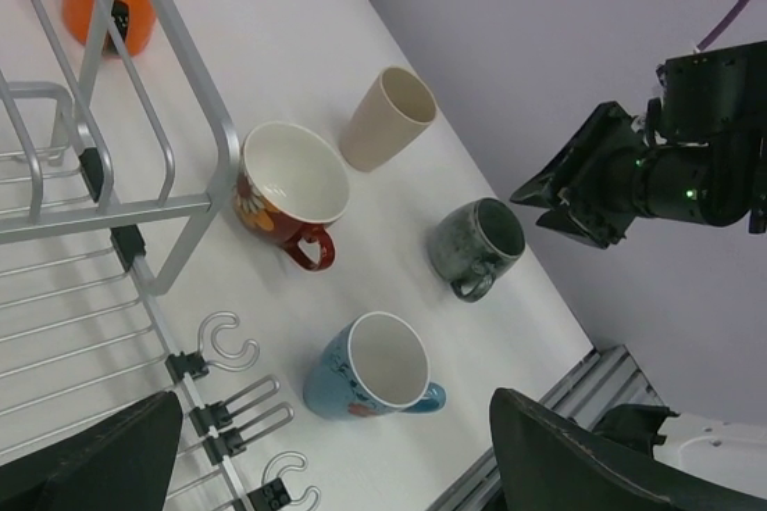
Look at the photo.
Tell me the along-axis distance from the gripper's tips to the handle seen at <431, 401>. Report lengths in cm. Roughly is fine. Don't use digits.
Eighteen centimetres
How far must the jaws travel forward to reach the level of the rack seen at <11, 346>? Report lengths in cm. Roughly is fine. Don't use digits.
Sixteen centimetres
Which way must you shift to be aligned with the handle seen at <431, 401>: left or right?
Right
